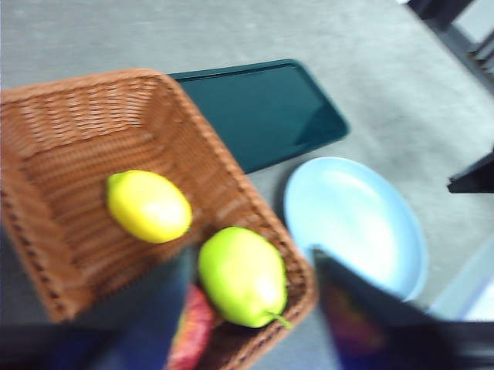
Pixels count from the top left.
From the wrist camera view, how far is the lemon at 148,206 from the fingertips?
around 18.8 centimetres
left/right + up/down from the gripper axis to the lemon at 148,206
left by 8.9 centimetres / down by 5.0 centimetres
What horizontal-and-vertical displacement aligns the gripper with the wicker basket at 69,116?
left by 17.8 centimetres / up by 1.5 centimetres
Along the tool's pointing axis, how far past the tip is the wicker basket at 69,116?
around 23.1 centimetres
